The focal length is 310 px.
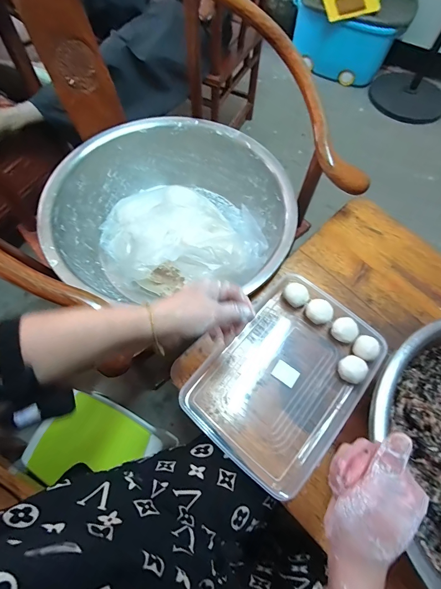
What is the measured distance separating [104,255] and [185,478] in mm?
504

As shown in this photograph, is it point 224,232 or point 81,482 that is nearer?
point 81,482

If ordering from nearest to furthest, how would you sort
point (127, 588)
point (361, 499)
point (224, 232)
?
point (127, 588), point (361, 499), point (224, 232)

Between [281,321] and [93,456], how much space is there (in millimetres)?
509

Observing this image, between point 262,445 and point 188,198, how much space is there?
511 millimetres

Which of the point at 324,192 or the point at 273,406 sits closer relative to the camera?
the point at 273,406

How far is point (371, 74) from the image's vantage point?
1643mm

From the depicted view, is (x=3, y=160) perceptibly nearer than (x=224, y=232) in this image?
No

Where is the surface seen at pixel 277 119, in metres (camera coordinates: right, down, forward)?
(0.296, -0.912, 1.637)

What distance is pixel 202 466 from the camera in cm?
48.0

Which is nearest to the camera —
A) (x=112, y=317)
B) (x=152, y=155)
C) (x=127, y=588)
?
(x=127, y=588)

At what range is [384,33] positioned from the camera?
4.927 ft

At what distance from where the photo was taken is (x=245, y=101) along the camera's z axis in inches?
55.89

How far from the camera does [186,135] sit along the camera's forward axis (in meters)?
0.749

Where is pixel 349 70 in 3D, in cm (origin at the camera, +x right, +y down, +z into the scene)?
(67.3, -116.6, 163.3)

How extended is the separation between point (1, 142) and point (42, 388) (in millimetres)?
839

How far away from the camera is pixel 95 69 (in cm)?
65.5

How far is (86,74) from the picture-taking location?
0.645m

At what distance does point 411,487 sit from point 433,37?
2.069 metres

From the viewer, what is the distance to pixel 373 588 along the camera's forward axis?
24.8 centimetres

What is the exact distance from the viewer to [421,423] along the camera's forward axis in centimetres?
41.7

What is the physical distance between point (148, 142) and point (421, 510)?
0.806 m

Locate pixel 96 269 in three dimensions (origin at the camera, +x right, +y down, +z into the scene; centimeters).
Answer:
(-27.3, -5.6, 69.3)
